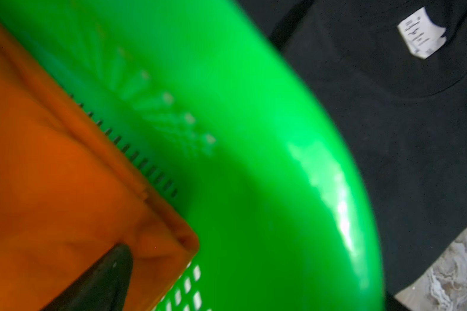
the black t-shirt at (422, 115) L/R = right
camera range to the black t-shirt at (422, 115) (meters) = 0.148
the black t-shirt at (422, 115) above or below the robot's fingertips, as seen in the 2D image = above
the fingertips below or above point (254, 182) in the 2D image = below
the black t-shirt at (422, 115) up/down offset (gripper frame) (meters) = up: 0.036
